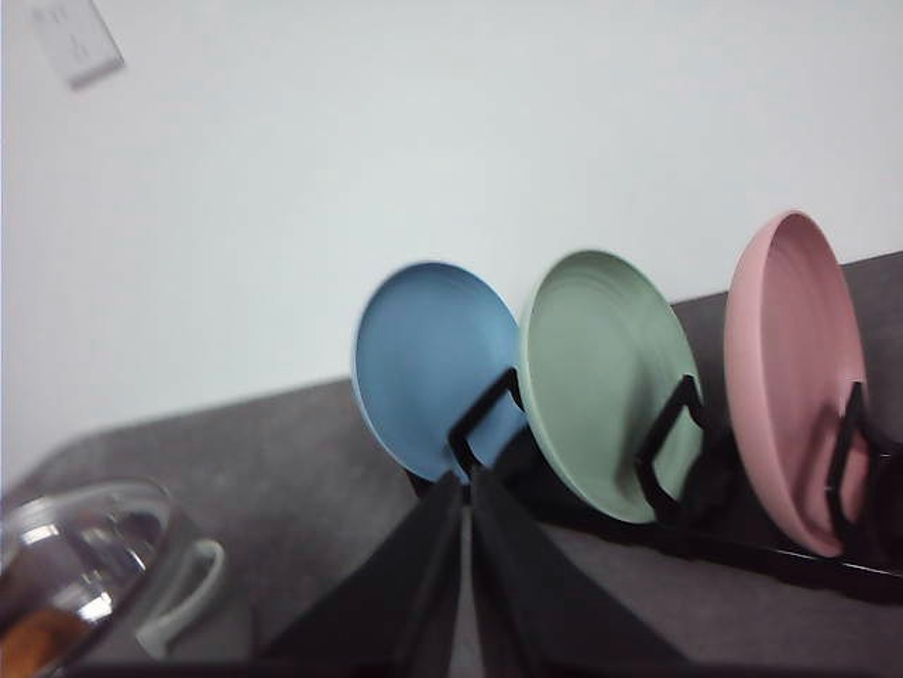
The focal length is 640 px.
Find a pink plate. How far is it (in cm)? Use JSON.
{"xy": [795, 360], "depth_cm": 41.9}
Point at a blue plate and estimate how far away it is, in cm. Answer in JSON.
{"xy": [438, 335], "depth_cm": 58.7}
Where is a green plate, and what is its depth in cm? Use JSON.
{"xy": [607, 353], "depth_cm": 49.1}
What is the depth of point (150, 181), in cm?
82.7
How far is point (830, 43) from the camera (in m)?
0.61
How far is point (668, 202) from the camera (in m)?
0.71
